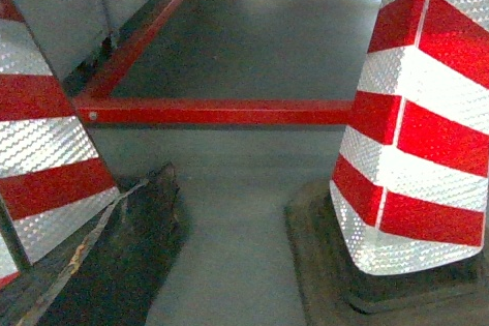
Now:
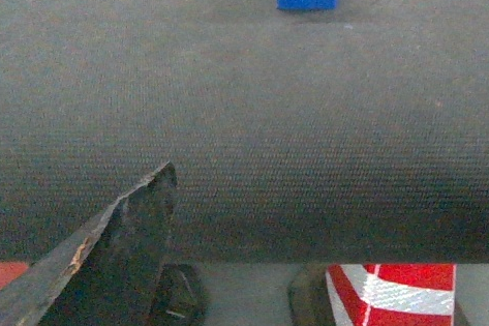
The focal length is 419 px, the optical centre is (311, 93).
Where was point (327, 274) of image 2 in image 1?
[330, 184]
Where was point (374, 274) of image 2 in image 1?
[393, 139]
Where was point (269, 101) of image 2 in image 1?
out of view
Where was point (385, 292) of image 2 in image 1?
[406, 167]
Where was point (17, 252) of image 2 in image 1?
out of view
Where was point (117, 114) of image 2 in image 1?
out of view
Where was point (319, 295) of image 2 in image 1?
[322, 212]
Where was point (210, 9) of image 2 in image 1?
out of view
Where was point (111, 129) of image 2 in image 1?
out of view
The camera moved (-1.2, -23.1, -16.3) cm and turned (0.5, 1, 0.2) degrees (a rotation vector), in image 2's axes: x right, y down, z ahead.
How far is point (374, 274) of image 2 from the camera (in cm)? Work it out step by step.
Same point in image 1: (393, 139)
Lens distortion: small
With the camera's turn undone = (393, 139) rotated by (-0.5, -1, -0.2) degrees = (386, 142)
Disparity in y = 142 - 274 = -132 px
Pixels from centre = 142 - 93 = 49 px
Depth = (focal length * move down - pixels from centre * move ahead) / disparity = (419 * (-23.1) - 49 * (-16.3)) / (-132) = (-9678.9 - (-798.7)) / (-132) = -8880.2 / (-132) = 67.3 cm
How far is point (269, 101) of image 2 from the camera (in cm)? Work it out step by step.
Same point in image 1: out of view, so can't triangulate
Depth: about 21.6 cm
